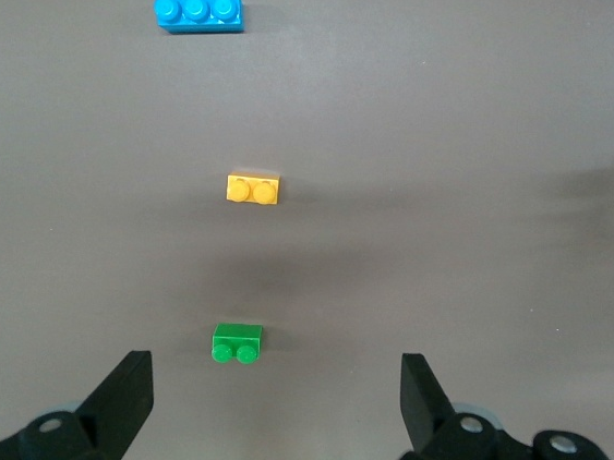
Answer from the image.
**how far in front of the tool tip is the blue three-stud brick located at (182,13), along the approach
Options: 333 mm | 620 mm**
333 mm

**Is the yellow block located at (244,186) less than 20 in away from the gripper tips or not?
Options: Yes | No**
Yes

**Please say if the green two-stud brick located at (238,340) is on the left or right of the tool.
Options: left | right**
left

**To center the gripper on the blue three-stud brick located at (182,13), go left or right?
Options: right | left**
left

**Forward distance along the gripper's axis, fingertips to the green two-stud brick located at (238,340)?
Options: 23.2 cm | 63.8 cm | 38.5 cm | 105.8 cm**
38.5 cm

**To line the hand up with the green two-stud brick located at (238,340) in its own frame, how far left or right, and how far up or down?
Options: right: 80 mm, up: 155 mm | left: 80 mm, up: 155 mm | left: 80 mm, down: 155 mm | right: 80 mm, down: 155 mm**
left: 80 mm, down: 155 mm

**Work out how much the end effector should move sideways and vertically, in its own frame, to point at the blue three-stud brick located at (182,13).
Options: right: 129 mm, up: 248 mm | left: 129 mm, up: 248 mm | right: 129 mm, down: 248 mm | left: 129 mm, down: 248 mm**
left: 129 mm, up: 248 mm

